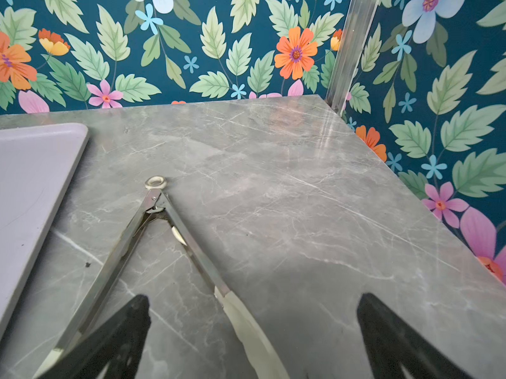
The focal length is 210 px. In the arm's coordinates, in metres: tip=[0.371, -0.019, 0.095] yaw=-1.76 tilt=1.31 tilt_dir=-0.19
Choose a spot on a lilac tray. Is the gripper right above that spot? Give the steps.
Lilac tray: pixel (3, 172)
Where the gripper would land: (248, 353)
Gap right in the picture ≈ -0.301 m
Gap up in the picture ≈ 0.166 m
Picture right, in the arm's axes = (cos(yaw), sin(yaw)) = (cos(-1.76), sin(-1.76)) = (-0.188, -0.982)
Picture up, in the arm's axes = (-sin(yaw), cos(yaw)) = (0.982, -0.188)
Move = gap right × picture right + gap up × picture up = -0.301 × (-0.188, -0.982) + 0.166 × (0.982, -0.188) = (0.220, 0.264) m
Target = tip + move = (0.371, -0.019) + (0.220, 0.264) = (0.591, 0.245) m
Length of the move = √(0.220² + 0.264²) = 0.344 m
Lined up (within 0.02 m)? 0.344 ≥ 0.02, so no
